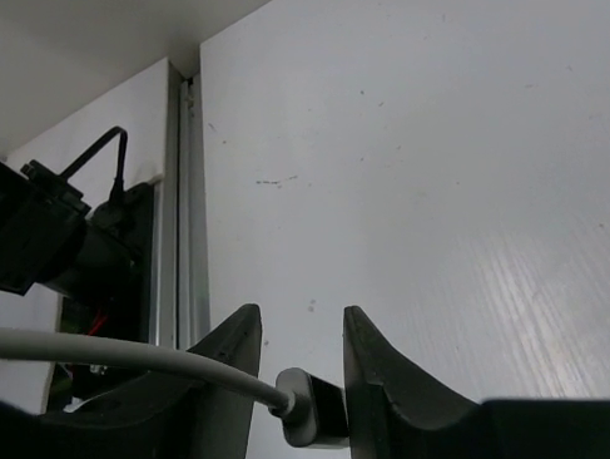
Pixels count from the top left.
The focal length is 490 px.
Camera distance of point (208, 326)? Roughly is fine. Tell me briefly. The range from the camera to point (208, 326) is 0.36 m.
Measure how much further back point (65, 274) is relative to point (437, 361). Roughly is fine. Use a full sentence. The depth of point (65, 274) minus the depth of point (437, 361) comes out to 0.10 m.
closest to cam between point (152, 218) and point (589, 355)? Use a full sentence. Of point (152, 218) and point (589, 355), nearest the camera position is point (589, 355).
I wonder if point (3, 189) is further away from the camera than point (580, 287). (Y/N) Y.
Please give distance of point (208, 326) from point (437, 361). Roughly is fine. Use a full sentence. Taking depth into account, point (208, 326) and point (437, 361) are 0.17 m apart.
